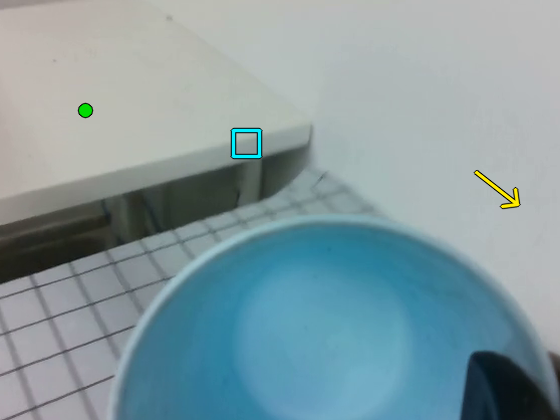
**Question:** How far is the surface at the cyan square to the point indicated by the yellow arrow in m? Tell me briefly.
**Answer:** I'd say 0.321 meters.

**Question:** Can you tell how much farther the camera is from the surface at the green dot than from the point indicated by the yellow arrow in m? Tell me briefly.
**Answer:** 0.195 meters farther.

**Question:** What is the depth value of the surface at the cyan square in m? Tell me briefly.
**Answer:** Roughly 0.738 meters from the viewpoint.

